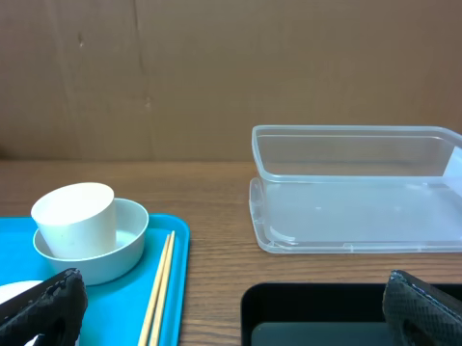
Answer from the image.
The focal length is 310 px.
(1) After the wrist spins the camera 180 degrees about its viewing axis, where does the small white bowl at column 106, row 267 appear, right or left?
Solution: Right.
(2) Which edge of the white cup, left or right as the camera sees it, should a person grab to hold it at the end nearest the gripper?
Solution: Right.
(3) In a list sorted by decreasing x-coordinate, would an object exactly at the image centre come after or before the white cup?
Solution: Before.
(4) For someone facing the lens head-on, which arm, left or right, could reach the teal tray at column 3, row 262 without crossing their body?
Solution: Right.
